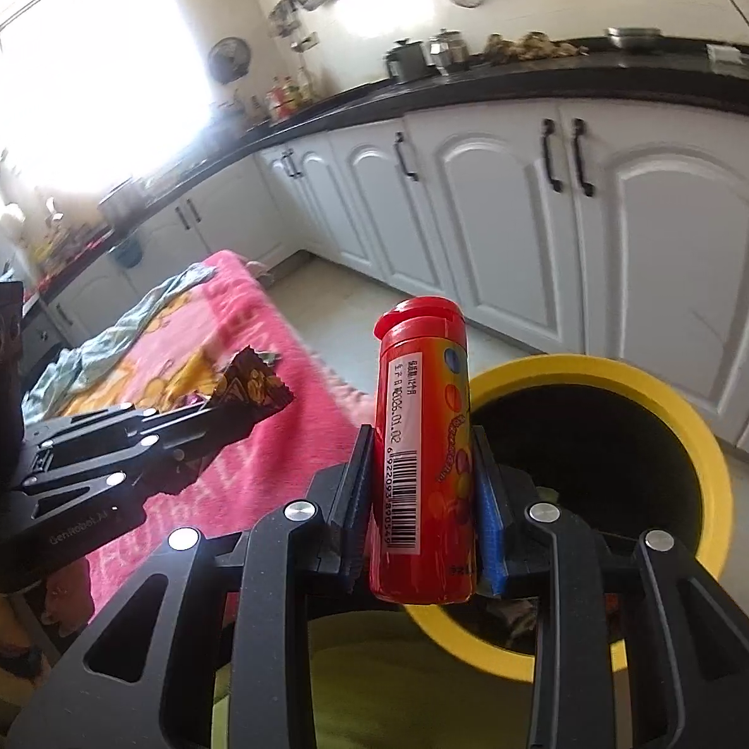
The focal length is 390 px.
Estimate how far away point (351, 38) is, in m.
1.382
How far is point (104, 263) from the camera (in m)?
1.312
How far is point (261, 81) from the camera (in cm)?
183.5
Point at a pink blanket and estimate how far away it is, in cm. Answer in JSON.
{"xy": [226, 313], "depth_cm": 52.2}
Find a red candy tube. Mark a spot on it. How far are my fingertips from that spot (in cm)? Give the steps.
Where the fingertips would meet: pixel (424, 450), depth ≈ 12.9 cm
Red candy tube: pixel (423, 490), depth ≈ 9.4 cm
Forward = object depth - fingertip depth = 9.4 - 12.9 = -3.5 cm
Right of the fingertips ≈ -0.1 cm
Down from the fingertips ≈ 0.1 cm
Total distance = sqrt(forward^2 + right^2 + down^2) = sqrt((-3.5)^2 + (-0.1)^2 + 0.1^2) = 3.5 cm
